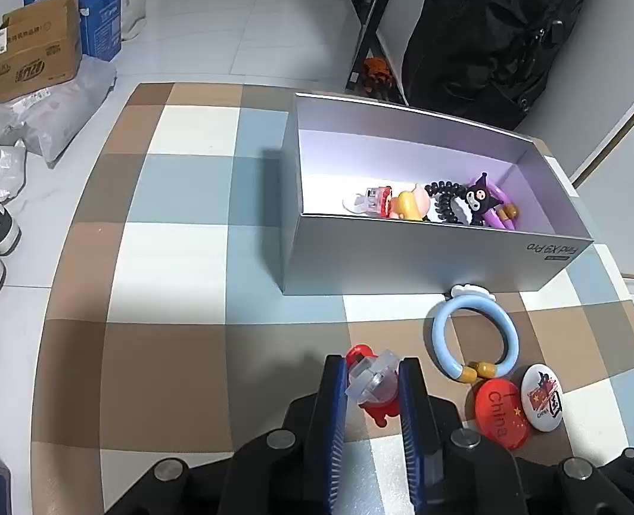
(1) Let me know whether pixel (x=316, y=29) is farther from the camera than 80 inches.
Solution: No.
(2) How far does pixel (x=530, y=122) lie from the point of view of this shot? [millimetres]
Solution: 512 millimetres.
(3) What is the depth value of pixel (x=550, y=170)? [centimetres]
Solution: 21.8 centimetres.
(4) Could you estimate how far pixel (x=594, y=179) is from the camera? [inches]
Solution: 17.1 inches.
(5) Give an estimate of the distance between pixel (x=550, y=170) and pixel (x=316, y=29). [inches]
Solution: 60.9 inches.
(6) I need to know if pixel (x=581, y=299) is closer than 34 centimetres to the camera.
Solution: Yes.
